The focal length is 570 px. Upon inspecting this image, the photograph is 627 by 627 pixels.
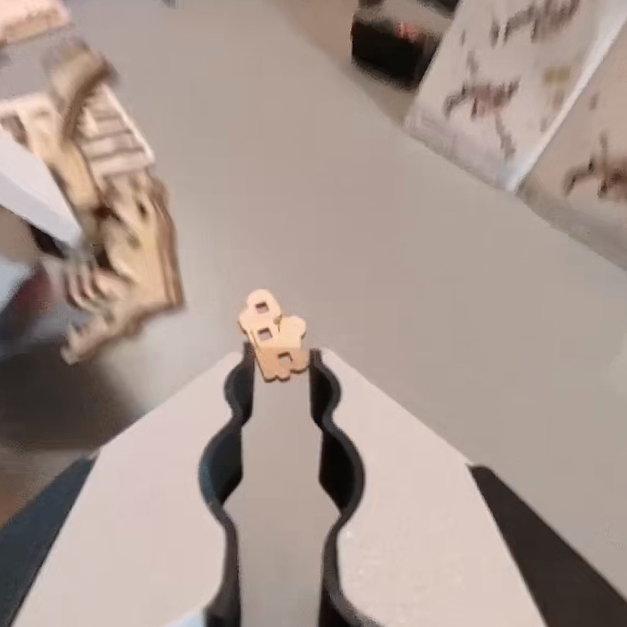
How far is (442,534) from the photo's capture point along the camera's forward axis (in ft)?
0.256

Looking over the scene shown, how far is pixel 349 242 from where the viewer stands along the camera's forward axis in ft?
0.982

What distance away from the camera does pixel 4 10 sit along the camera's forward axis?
42.6cm

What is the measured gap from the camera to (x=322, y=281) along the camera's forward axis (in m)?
0.278

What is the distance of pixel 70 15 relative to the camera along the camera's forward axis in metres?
0.452

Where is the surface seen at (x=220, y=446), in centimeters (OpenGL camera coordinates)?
(-1.6, -2.4, -9.6)

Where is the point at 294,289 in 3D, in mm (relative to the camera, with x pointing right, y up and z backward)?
(-10, 8, -272)

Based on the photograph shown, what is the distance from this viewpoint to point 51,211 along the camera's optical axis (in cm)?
14.8

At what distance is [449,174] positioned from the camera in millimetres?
349

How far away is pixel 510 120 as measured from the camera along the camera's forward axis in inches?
13.33

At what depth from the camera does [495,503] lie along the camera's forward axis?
8.4 centimetres
